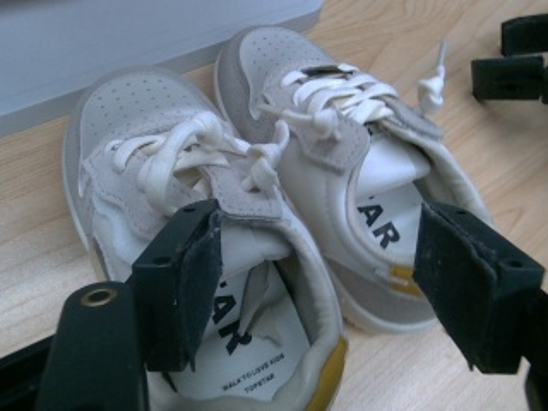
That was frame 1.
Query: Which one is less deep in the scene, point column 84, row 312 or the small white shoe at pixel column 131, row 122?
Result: Point column 84, row 312 is closer to the camera.
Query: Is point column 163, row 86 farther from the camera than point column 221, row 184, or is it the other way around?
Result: Point column 163, row 86, it's more distant.
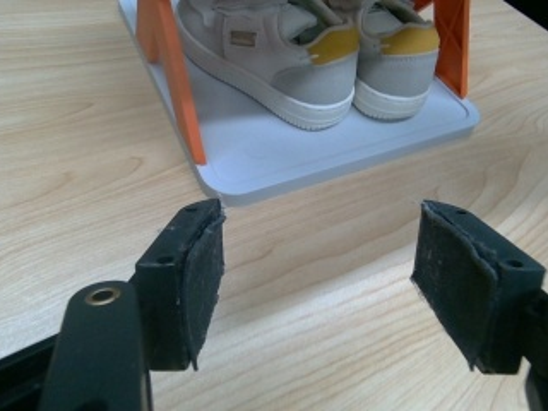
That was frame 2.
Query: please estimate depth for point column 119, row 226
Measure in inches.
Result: Close to 8.4 inches.
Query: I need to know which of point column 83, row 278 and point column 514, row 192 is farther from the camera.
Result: point column 514, row 192
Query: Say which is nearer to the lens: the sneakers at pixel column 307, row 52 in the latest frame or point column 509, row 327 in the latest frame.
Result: Should be point column 509, row 327 in the latest frame.
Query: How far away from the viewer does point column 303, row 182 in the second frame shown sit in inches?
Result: The camera is 9.7 inches from point column 303, row 182 in the second frame shown.
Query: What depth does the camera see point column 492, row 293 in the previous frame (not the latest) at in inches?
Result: The depth is 2.6 inches.
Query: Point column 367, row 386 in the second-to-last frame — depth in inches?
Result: 6.1 inches, roughly.
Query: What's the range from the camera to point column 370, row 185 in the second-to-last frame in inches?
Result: Point column 370, row 185 in the second-to-last frame sits about 5.4 inches away.
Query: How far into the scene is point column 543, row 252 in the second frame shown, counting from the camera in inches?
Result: About 9.6 inches.
